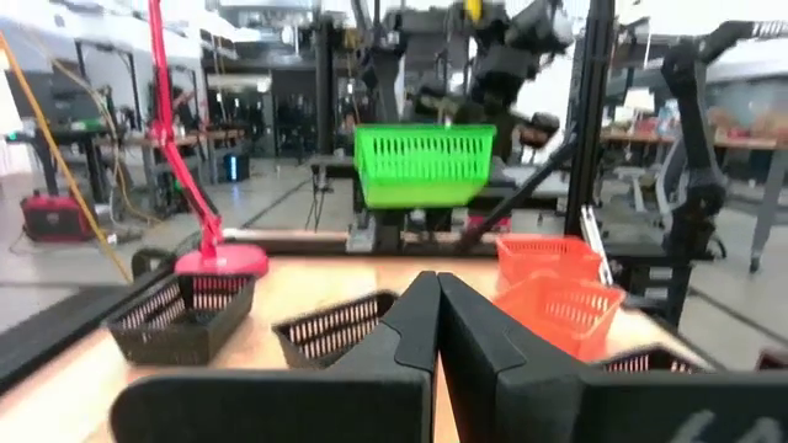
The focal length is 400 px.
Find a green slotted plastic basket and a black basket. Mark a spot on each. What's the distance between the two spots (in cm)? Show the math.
Green slotted plastic basket: pixel (422, 161), depth ≈ 47.8 cm
Black basket: pixel (217, 295), depth ≈ 54.7 cm
Difference in the image plane ≈ 32.8 cm
Depth difference = 54.7 − 47.8 = 6.9 cm
Straight-line distance = √(difference in the image plane² + depth difference²) = √(32.8² + 6.9²) = 33.5 cm
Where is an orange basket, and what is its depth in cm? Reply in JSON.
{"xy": [564, 308], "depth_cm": 53.6}
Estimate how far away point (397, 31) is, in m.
0.667
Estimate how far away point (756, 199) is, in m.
3.439
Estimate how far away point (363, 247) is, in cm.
76.0
